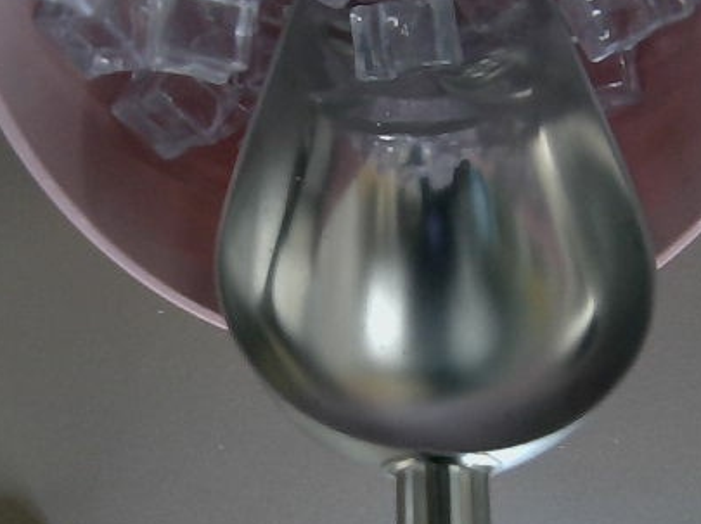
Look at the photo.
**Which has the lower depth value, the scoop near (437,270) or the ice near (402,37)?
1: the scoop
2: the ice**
1

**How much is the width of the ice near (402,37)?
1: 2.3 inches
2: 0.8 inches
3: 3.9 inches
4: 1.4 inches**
2

